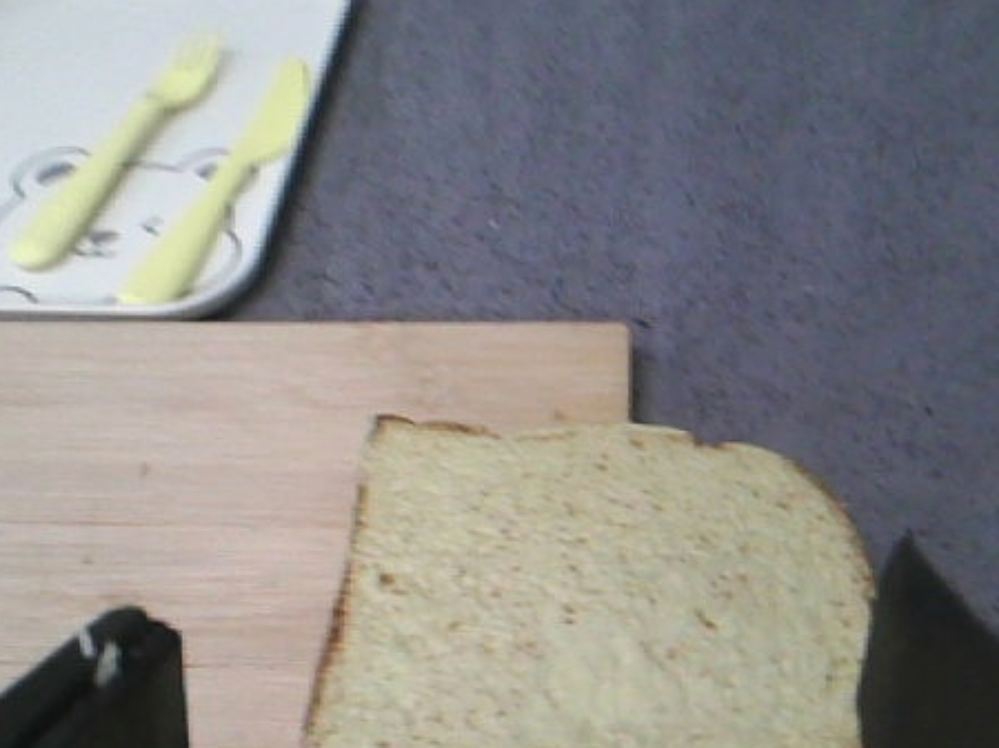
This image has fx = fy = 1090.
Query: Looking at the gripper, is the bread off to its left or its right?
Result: Right
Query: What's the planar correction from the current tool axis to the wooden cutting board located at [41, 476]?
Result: 5.8in to the left, 3.1in down
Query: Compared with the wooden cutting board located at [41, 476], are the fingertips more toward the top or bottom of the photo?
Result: Bottom
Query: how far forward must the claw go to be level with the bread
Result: Around 5.7in
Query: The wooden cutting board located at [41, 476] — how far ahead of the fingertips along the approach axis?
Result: Around 8.5in
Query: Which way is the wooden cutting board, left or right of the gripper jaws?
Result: Left
